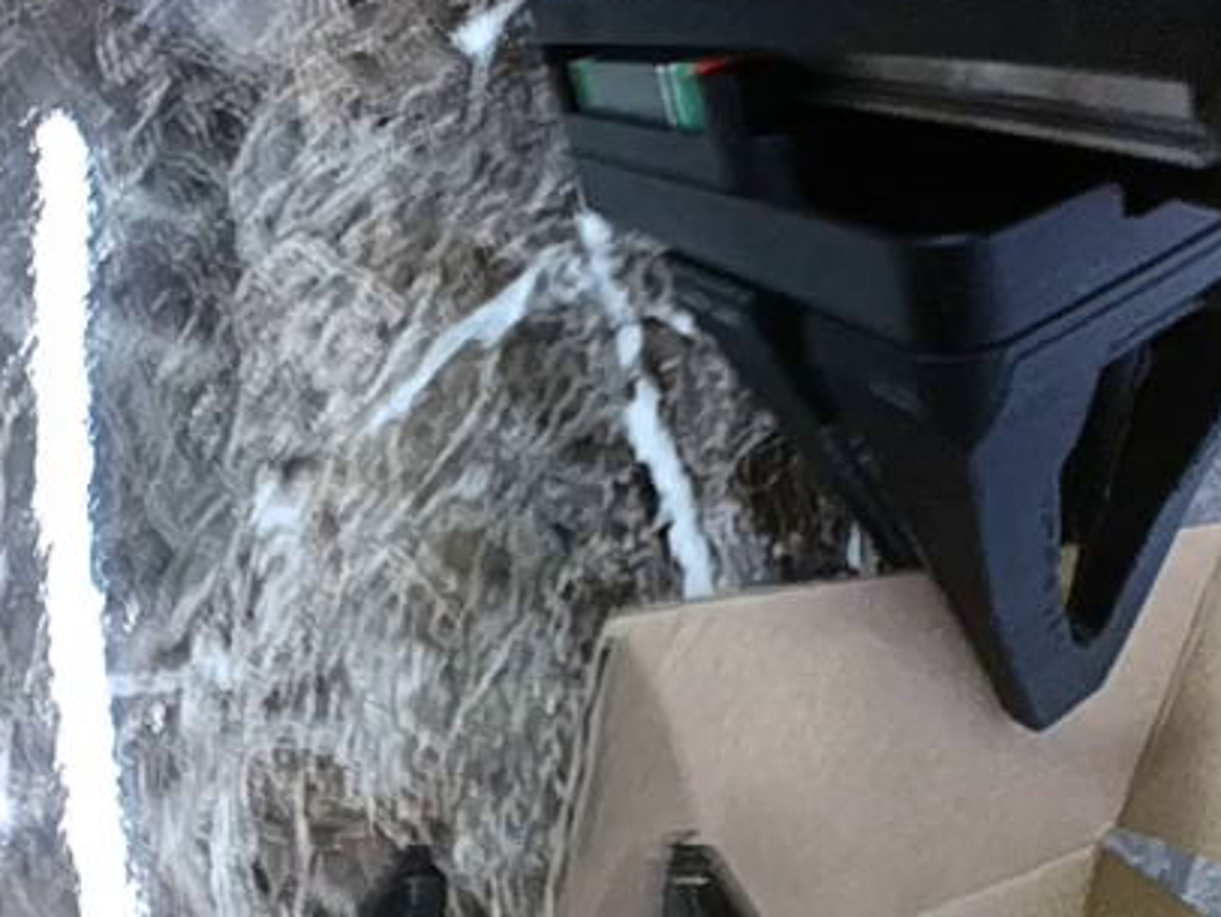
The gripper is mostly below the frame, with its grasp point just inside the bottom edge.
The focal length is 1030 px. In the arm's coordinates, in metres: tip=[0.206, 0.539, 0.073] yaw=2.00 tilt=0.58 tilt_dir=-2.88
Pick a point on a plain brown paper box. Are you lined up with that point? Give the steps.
Plain brown paper box: pixel (945, 906)
Where the gripper would land: (517, 756)
Gap right in the picture ≈ 0.065 m
Gap up in the picture ≈ -0.028 m
Picture right, in the arm's axes = (cos(yaw), sin(yaw)) = (cos(2.00), sin(2.00)) = (-0.416, 0.909)
Picture up, in the arm's axes = (-sin(yaw), cos(yaw)) = (-0.909, -0.416)
Move = gap right * picture right + gap up * picture up = 0.065 * (-0.416, 0.909) + (-0.028) * (-0.909, -0.416) = (-0.002, 0.071) m
Goal = tip + move = (0.206, 0.539) + (-0.002, 0.071) = (0.204, 0.610) m
Distance to move = sqrt((-0.002)^2 + 0.071^2) = 0.071 m
Lined up (within 0.02 m)? 0.071 >= 0.02, so no
